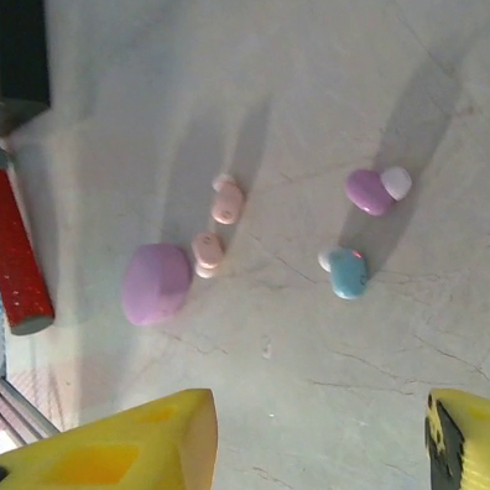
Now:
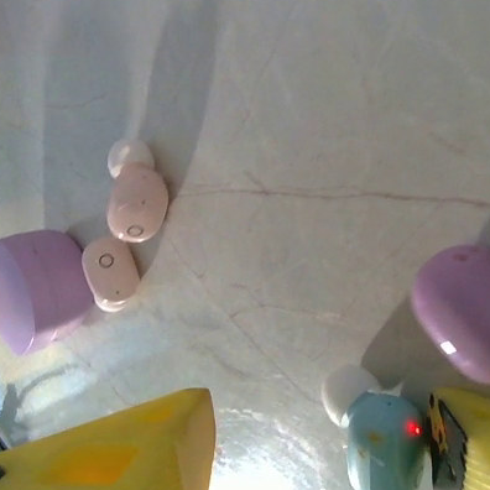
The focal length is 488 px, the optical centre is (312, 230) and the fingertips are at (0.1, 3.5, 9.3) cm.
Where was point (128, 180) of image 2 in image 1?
[224, 189]
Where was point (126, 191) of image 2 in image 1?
[223, 195]
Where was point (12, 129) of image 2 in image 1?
[144, 195]
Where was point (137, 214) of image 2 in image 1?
[229, 206]
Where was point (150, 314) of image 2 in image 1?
[226, 277]
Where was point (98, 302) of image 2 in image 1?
[199, 270]
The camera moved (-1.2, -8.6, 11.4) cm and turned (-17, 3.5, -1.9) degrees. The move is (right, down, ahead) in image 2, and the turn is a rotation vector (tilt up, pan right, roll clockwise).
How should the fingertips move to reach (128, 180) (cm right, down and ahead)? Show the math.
Same point in image 1: (224, 189)
Lens distortion: small
With the camera's turn undone = (224, 189) rotated by (17, -3.5, 1.9) degrees = (189, 29)
Shift in y = 29 - 180 = -151 px
Pixels from centre = 29 - 230 = -201 px
Depth = (focal length * move down - pixels from centre * move ahead) / shift = (488 * (-8.6) - (-201) * 11.4) / (-151) = (-4196.8 - (-2291.4)) / (-151) = -1905.4 / (-151) = 12.6 cm
Right of the camera = (x - centre x) * depth / focal length = (128 - 312) * 12.6 / 488 = -4.8 cm
Down from the camera = (y - centre y) * depth / focal length = (180 - 230) * 12.6 / 488 = -1.3 cm
From the fingertips = (right, down, depth) - fingertips = (-4.8, -1.3, 12.6) - (0.1, 3.5, 9.3) = (-4.9, -4.8, 3.3) cm
Between the fingers? no
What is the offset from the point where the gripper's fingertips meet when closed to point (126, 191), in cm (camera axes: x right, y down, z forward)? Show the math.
Same point in image 1: (223, 195)
Lens distortion: small
With the camera's turn undone = (223, 195) rotated by (17, -3.5, 1.9) degrees = (188, 36)
Shift in y = 36 - 191 = -155 px
Pixels from centre = 36 - 230 = -194 px
Depth = (focal length * move down - pixels from centre * move ahead) / shift = (488 * (-8.6) - (-194) * 11.4) / (-155) = (-4196.8 - (-2211.6)) / (-155) = -1985.2 / (-155) = 12.8 cm
Right of the camera = (x - centre x) * depth / focal length = (126 - 312) * 12.8 / 488 = -4.9 cm
Down from the camera = (y - centre y) * depth / focal length = (191 - 230) * 12.8 / 488 = -1.0 cm
From the fingertips = (right, down, depth) - fingertips = (-4.9, -1.0, 12.8) - (0.1, 3.5, 9.3) = (-5.0, -4.5, 3.5) cm
Between the fingers? no
